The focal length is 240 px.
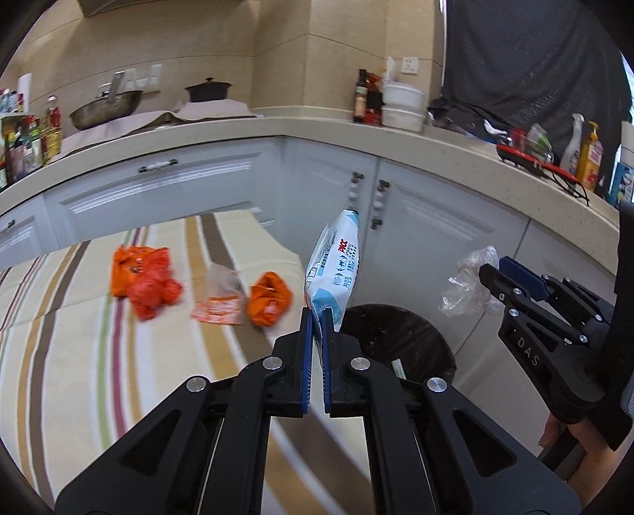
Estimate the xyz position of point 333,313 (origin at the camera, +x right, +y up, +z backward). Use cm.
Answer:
(0.8, -3.1, -12.9)

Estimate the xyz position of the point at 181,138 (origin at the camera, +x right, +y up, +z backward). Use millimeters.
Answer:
(-371, 321, -533)

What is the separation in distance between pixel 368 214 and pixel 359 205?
0.112 feet

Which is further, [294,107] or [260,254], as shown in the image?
[294,107]

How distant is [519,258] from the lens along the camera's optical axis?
314 mm

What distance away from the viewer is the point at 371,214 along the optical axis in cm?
56.4

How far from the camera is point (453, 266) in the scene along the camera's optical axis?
43.2 cm

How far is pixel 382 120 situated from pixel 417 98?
0.182m

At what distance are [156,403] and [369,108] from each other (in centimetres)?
106.8

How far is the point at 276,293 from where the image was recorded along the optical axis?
0.768 ft

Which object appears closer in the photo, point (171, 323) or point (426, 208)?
point (171, 323)

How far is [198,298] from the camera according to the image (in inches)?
9.98

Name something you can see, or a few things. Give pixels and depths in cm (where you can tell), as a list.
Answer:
- striped counter [79, 356]
- blue-white wrapper [335, 265]: 14.8 cm
- bin [396, 340]: 50.4 cm

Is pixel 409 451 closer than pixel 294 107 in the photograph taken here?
Yes

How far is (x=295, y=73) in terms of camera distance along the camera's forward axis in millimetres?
756

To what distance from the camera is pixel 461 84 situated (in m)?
0.710

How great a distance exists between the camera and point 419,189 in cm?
44.5

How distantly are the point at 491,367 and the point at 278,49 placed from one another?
1.332 meters
